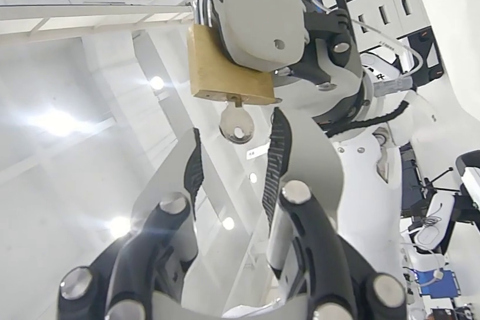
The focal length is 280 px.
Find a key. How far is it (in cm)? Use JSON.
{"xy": [237, 126], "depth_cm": 13.1}
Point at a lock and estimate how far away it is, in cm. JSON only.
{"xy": [225, 69], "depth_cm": 12.6}
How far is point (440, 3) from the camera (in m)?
0.359
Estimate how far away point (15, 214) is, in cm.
275.9
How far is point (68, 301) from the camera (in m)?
0.064
